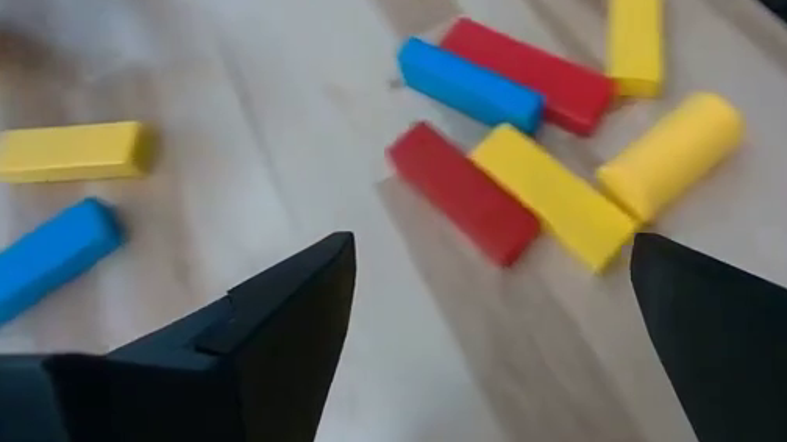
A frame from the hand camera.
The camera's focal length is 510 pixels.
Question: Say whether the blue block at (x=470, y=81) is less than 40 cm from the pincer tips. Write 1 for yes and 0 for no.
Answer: 1

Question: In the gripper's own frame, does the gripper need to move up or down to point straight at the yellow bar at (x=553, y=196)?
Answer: down

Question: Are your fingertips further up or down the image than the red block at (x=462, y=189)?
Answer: down

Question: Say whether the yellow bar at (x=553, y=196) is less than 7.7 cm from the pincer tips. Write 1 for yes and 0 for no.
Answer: 0

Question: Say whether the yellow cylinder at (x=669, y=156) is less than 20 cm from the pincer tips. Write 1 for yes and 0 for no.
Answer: 1

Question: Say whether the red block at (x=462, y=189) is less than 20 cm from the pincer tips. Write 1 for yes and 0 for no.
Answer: 1

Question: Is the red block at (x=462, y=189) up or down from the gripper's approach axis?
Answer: down

